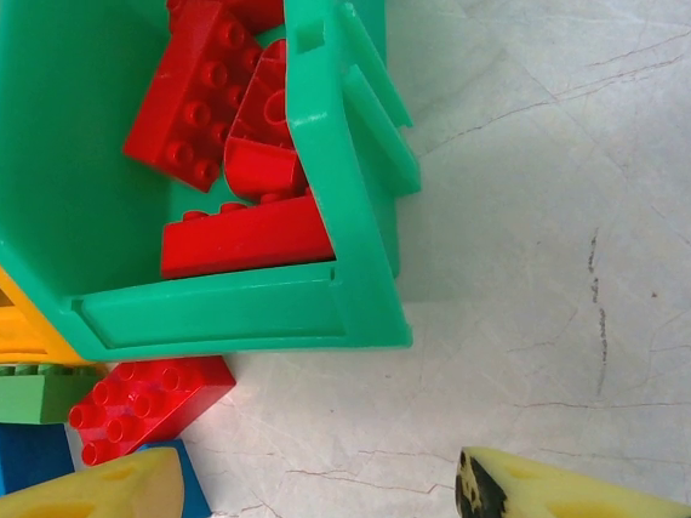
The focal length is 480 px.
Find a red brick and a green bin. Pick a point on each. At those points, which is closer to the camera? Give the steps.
Red brick: pixel (153, 407), depth ≈ 16.9 cm
Green bin: pixel (232, 318), depth ≈ 13.9 cm
Compare the depths: 13.9 < 16.9
Closer to the camera: green bin
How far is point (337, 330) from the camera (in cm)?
12.8
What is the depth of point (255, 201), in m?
0.18
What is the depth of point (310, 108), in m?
0.09
